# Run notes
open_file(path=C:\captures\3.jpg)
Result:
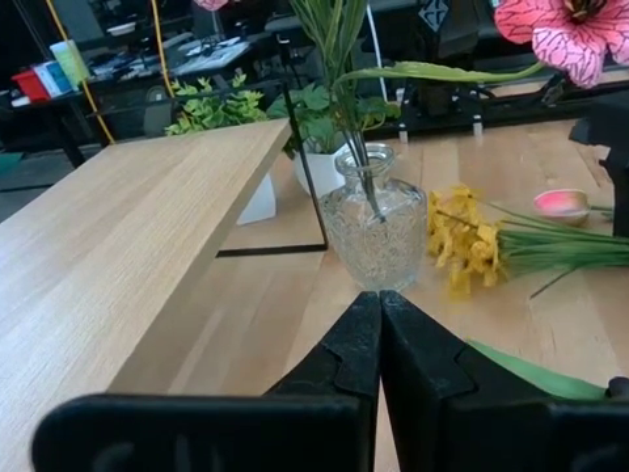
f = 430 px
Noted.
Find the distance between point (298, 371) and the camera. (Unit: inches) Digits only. 2.6
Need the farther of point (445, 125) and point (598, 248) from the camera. point (445, 125)
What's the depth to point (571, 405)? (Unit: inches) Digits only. 1.3
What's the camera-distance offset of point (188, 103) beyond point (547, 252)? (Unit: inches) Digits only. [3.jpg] 4.6
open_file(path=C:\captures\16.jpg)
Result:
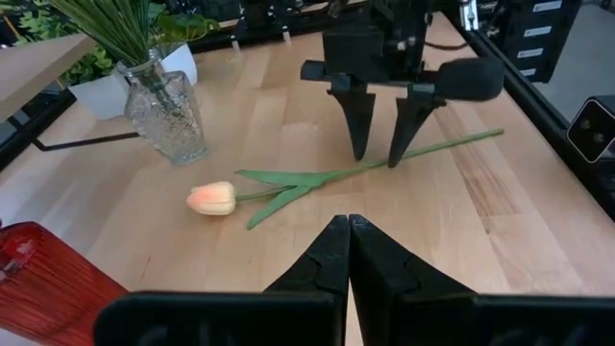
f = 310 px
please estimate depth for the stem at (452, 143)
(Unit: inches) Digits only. 13.3
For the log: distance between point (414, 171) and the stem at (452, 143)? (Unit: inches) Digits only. 2.3
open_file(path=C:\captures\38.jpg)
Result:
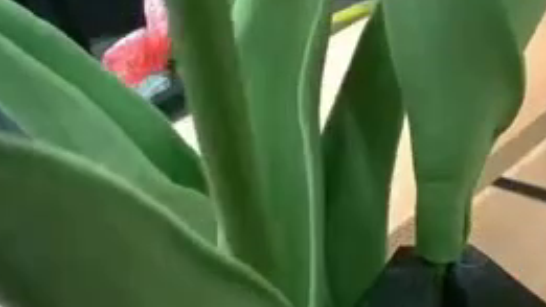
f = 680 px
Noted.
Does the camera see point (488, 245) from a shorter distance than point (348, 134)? No.
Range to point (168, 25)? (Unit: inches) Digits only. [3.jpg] 120.9
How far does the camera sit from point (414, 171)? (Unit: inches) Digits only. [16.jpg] 12.5
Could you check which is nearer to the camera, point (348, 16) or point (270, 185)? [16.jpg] point (270, 185)
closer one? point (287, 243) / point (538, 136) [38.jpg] point (287, 243)
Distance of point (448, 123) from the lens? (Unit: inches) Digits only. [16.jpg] 14.3
